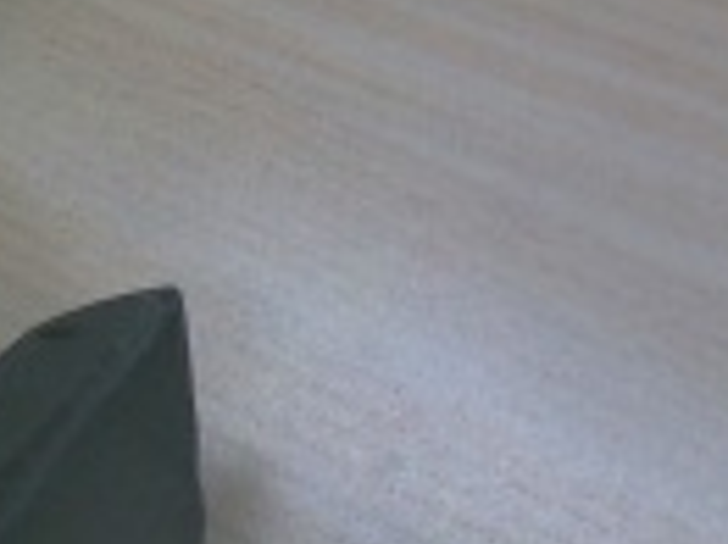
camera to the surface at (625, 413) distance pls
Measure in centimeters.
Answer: Close to 10.5 cm.
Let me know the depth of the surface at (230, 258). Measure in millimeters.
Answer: Somewhere near 119 mm.
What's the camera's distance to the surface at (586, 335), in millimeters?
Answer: About 110 mm.
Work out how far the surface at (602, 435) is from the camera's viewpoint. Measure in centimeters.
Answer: Depth: 10.5 cm.
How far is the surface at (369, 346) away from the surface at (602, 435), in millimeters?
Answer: I'd say 23 mm.
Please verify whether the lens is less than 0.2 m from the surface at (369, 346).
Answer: yes
